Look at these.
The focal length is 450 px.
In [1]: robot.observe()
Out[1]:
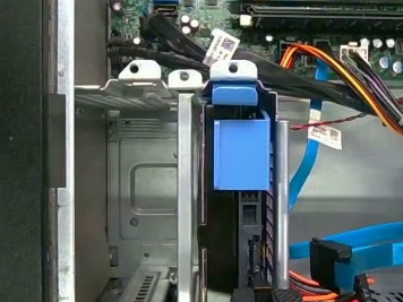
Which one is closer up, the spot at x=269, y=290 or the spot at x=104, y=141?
The spot at x=269, y=290
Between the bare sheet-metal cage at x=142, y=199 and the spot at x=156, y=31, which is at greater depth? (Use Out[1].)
The bare sheet-metal cage at x=142, y=199
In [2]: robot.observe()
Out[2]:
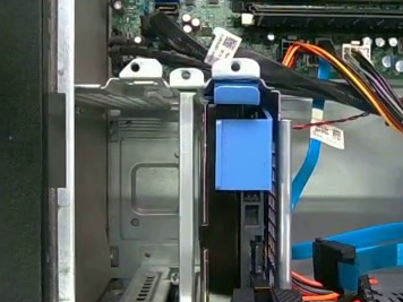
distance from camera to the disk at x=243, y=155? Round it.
16 cm
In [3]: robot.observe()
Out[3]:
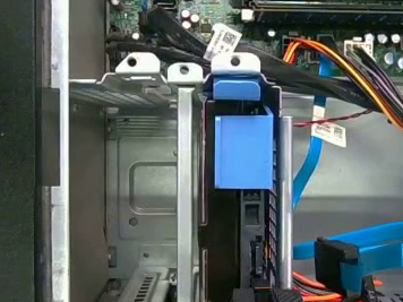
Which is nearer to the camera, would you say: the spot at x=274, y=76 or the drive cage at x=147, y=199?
The spot at x=274, y=76
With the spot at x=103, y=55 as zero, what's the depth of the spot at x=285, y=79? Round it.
-5 cm
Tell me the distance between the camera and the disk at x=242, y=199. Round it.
16 cm
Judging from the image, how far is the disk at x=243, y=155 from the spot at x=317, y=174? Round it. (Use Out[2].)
17 cm
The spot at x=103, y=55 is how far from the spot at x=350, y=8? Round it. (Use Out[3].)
16 cm
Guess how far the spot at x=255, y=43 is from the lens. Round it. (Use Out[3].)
30 cm
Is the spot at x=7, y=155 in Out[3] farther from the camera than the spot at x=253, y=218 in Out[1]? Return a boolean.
False
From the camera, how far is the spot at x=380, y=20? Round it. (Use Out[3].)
27 cm
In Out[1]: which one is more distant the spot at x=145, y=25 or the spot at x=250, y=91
The spot at x=145, y=25
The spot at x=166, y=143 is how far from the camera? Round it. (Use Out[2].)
32 cm
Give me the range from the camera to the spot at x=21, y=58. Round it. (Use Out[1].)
15 cm
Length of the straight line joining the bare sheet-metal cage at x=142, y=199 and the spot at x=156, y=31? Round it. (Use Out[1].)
12 cm
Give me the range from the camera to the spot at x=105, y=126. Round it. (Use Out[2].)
31 cm
